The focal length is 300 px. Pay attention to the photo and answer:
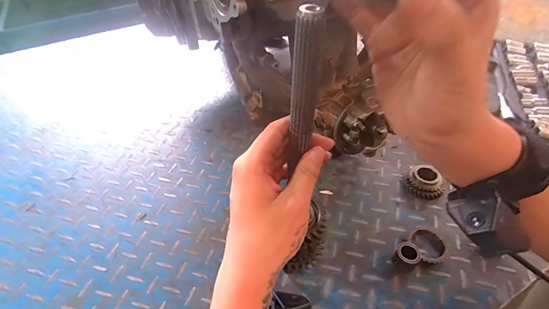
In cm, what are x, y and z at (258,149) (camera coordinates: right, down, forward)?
(-1.3, -0.4, 23.4)

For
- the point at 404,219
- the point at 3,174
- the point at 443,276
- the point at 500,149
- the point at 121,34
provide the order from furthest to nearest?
the point at 121,34
the point at 3,174
the point at 404,219
the point at 443,276
the point at 500,149

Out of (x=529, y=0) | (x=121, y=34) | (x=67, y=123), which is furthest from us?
(x=529, y=0)

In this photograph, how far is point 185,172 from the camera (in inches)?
21.47

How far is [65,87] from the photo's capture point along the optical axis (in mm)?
745

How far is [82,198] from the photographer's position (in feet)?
1.67

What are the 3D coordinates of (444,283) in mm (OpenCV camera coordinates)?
(219, 166, 391)

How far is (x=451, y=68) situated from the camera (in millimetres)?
151

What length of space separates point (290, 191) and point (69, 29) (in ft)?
9.27

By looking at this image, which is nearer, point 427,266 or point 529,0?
point 427,266

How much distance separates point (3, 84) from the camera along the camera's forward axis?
2.479ft

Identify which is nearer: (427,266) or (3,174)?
(427,266)

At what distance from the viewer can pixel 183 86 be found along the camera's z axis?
0.74 m

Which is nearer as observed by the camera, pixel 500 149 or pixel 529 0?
pixel 500 149

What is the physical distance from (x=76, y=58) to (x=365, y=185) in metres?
0.82

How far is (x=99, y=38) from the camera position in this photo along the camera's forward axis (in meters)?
0.89

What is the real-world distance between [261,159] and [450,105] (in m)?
0.13

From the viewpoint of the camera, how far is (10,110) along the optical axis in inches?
27.07

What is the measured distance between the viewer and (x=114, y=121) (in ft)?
2.14

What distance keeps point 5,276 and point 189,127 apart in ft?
1.20

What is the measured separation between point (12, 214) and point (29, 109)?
313mm

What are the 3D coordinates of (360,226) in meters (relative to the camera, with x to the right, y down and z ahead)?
(0.130, 0.108, 0.458)

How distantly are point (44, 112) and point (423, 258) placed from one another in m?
0.81
